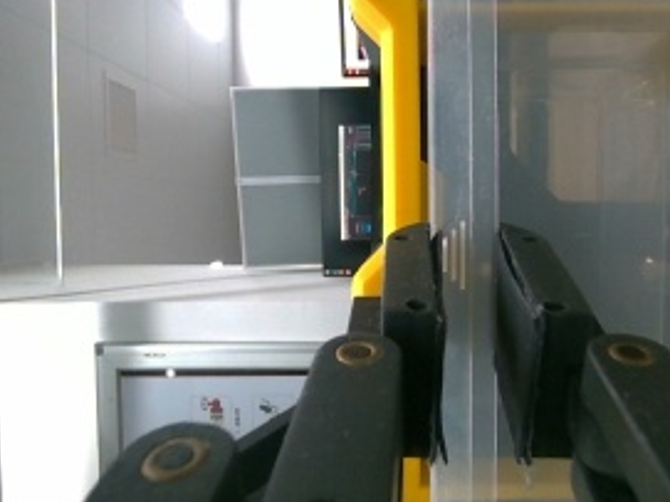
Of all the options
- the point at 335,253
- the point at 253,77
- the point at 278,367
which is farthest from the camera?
the point at 253,77

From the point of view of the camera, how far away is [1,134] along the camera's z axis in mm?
2315

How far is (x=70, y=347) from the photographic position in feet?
4.742

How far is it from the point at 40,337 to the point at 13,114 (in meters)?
1.335

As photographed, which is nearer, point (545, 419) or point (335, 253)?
point (545, 419)

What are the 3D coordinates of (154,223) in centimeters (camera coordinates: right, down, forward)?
(-101.5, -15.8, 322.9)

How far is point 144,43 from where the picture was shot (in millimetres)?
3219

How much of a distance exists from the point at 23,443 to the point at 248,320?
2.201 feet

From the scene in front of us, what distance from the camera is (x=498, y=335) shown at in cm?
8.6

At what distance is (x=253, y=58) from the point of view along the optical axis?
4135mm

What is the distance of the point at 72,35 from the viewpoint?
2715 millimetres

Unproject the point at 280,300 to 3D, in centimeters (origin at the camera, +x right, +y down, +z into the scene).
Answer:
(-12.8, 12.1, 135.7)

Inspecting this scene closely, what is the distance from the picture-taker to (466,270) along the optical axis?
0.285 ft

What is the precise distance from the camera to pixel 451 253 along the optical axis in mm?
88

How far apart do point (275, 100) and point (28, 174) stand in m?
1.180

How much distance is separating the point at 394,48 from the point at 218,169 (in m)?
3.915

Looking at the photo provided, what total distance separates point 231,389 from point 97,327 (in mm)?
370

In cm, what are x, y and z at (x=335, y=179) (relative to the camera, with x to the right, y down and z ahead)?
(0.6, -23.0, 172.9)

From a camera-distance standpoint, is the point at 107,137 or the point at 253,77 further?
the point at 253,77

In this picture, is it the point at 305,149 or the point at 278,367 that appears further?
the point at 305,149

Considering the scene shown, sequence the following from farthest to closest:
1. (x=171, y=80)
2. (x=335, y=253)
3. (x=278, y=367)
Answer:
(x=171, y=80) > (x=335, y=253) > (x=278, y=367)

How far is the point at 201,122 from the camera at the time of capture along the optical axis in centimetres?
374.3

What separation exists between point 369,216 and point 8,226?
153.6cm
